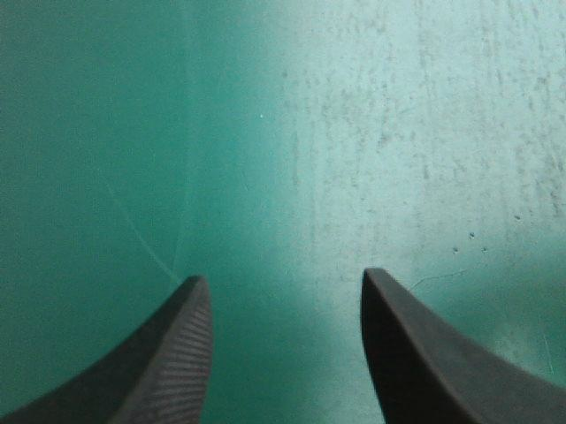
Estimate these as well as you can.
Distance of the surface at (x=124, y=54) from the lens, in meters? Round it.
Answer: 0.30
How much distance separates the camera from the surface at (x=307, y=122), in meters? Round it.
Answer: 0.28
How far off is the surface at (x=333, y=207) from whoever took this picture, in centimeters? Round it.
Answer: 27
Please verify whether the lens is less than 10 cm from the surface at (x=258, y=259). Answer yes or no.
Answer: no
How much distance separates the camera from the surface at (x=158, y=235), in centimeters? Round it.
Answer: 27
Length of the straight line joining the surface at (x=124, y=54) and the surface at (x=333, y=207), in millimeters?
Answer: 173
